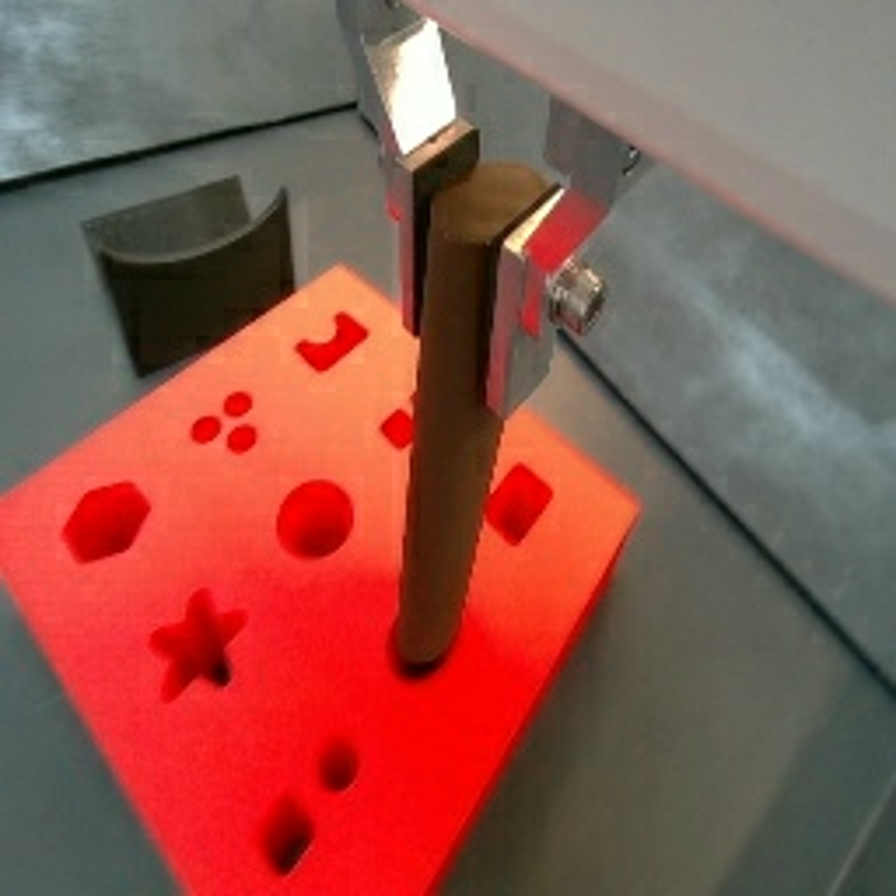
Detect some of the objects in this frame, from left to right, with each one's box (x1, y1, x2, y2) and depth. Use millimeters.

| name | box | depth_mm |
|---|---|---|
| red shape sorting block | [0, 270, 637, 896] | 240 |
| black curved block | [84, 178, 294, 374] | 352 |

